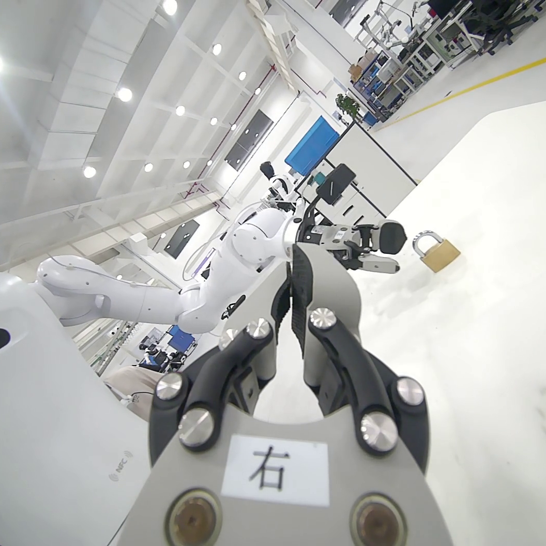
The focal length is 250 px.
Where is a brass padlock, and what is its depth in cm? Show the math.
Position in the image: (443, 253)
Edge pixels: (422, 261), (443, 239)
Span in pixels = √((443 - 422)² + (261 - 239)²) = 30 px
Real span ≈ 4.0 cm
Distance from the camera = focal length × real span / span in pixels = 250 × 4.0 / 30 = 33.3 cm
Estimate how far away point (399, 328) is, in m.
0.349
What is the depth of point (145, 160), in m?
4.335
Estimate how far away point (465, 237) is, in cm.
34.9
